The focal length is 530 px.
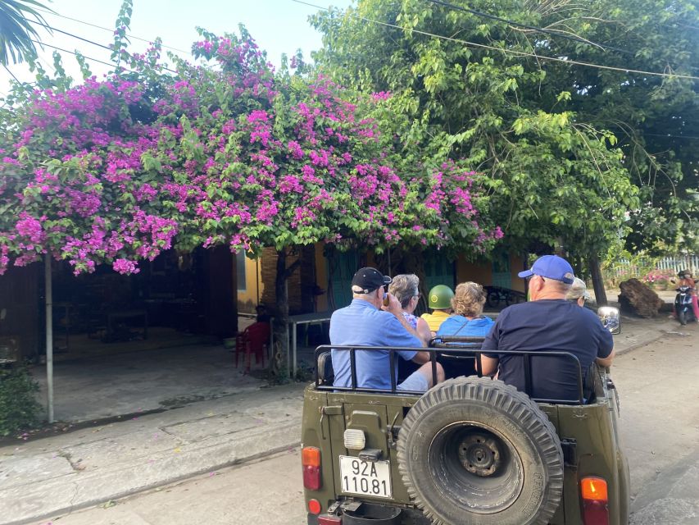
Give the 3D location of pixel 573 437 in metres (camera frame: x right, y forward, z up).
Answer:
(1.05, 2.46, -0.82)

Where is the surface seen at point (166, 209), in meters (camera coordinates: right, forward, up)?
(-2.02, 5.80, 0.58)

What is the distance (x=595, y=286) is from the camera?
1619 centimetres

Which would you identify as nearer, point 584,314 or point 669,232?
point 584,314

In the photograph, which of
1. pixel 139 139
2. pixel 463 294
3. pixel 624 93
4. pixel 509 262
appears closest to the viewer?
pixel 463 294

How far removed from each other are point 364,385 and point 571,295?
82.9 inches

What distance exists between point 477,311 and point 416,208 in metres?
3.61

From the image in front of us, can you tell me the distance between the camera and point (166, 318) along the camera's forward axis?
1283cm

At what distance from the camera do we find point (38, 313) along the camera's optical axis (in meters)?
9.60

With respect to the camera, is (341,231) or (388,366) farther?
(341,231)

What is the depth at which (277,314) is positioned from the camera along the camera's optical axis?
26.6 feet

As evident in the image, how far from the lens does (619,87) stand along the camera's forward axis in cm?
1156

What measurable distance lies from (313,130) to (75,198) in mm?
3275

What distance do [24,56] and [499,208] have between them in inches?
296

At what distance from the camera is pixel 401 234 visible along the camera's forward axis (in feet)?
23.6

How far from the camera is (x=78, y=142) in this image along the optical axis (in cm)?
574

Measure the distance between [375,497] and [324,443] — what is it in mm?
412

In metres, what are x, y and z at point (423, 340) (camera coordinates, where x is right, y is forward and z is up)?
(0.52, 3.74, -0.55)

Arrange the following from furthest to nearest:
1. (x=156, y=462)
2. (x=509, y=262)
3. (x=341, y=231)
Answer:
(x=509, y=262) > (x=341, y=231) > (x=156, y=462)

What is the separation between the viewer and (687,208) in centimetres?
1240

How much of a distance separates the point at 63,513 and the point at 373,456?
2818mm

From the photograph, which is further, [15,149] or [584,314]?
[15,149]

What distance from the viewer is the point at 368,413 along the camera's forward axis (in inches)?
114
